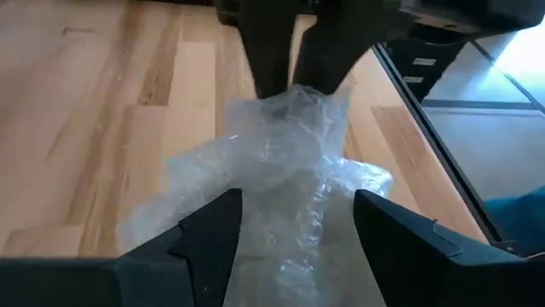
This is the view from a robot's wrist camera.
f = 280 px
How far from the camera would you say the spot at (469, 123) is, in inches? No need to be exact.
64in.
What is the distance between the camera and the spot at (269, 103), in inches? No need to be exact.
5in.
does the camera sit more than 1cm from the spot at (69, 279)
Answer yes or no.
Yes.
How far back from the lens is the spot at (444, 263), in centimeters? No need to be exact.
6cm.
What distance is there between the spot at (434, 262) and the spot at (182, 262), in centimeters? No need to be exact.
5cm.
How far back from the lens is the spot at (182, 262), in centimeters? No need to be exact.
6cm.
